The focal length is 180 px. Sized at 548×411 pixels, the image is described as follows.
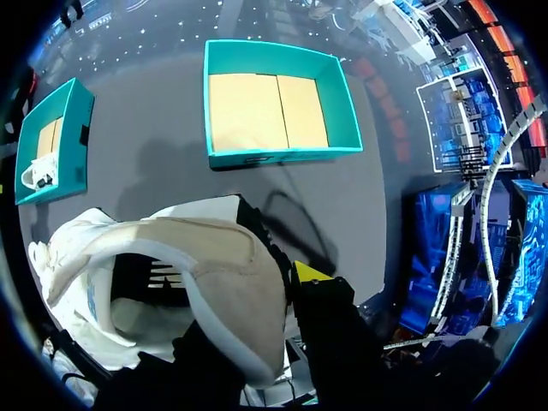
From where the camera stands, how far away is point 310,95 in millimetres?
519

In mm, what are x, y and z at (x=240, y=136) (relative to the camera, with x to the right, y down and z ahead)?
(-98, -157, 446)

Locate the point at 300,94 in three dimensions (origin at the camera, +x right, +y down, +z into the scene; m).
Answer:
(0.070, -0.323, 0.506)

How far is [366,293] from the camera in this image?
0.633m

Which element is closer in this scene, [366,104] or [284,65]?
[284,65]

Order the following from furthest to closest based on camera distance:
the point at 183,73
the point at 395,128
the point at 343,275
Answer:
the point at 395,128 > the point at 343,275 > the point at 183,73

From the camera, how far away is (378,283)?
658mm

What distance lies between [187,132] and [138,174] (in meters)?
0.169

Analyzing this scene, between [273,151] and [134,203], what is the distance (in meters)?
0.371

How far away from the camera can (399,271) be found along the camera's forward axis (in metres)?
1.789

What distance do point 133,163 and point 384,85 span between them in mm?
1634

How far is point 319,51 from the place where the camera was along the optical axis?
550mm

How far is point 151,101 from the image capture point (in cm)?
36.1

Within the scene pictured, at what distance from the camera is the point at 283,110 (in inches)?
19.21

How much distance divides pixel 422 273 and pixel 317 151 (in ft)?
7.261

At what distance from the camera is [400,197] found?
1.665 metres

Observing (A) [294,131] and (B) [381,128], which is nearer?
(A) [294,131]

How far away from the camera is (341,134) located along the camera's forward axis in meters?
0.478

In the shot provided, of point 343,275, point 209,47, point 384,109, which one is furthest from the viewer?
point 384,109

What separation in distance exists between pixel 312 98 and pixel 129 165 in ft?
1.884

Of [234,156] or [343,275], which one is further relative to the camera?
[343,275]

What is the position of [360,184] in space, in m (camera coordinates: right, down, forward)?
(0.295, -0.044, 0.598)

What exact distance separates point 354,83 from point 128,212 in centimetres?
91.1
